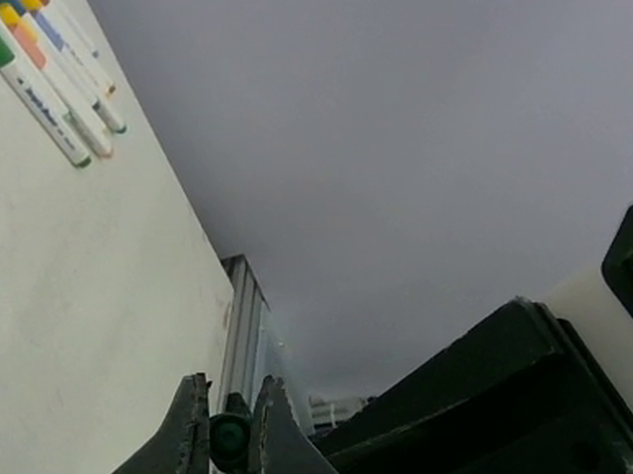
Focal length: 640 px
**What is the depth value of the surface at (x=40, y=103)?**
~41.8 centimetres

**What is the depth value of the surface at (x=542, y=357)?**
~18.9 centimetres

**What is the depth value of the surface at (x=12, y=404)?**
~33.0 centimetres

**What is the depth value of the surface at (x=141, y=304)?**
~50.1 centimetres

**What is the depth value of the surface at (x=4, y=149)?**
~38.0 centimetres

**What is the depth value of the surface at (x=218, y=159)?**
~68.9 centimetres

